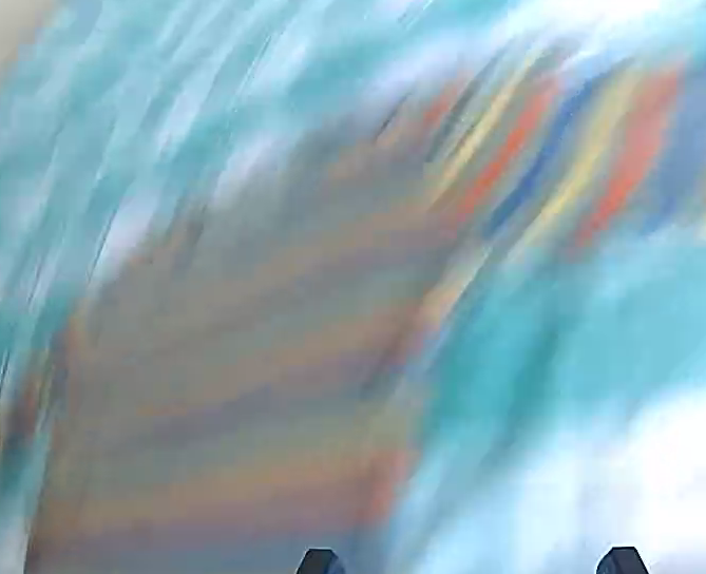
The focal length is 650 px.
### Quick one: depth of pixel (286, 3)?
Options: 134.8 cm | 82.5 cm | 50.5 cm
82.5 cm

### How far from the camera would you say pixel (460, 153) is?
Options: 37.2 cm | 96.4 cm | 59.9 cm
37.2 cm

### Estimate how far from the lens pixel (193, 368) is.
Options: 16.5 cm | 10.4 cm | 26.2 cm | 41.6 cm
41.6 cm

### Now determine: pixel (516, 27) or pixel (256, 409), which is farther from the camera?
Options: pixel (516, 27) | pixel (256, 409)
pixel (516, 27)

